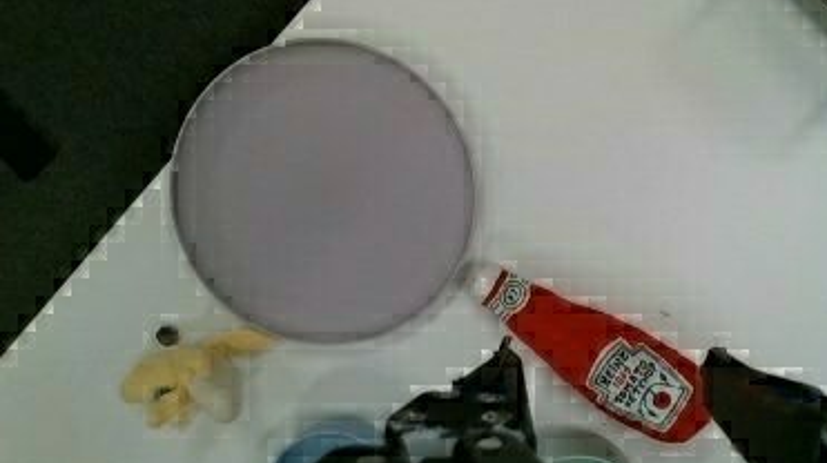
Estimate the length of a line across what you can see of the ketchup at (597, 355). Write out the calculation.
Actual size ≈ 20.9 cm
Opposite edges: (473, 281), (708, 422)
Apparent size = sqrt((708 - 473)^2 + (422 - 281)^2) = 274 px
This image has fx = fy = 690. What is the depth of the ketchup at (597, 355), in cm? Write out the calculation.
Distance from the camera = focal length * actual size / apparent size = 690 * 20.9 / 274 = 52.6 cm
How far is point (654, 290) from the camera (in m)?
0.570
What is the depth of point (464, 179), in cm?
55.1
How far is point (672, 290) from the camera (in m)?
0.571
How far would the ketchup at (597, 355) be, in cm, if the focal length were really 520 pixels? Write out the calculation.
Distance from the camera = focal length * actual size / apparent size = 520 * 20.9 / 274 = 39.7 cm
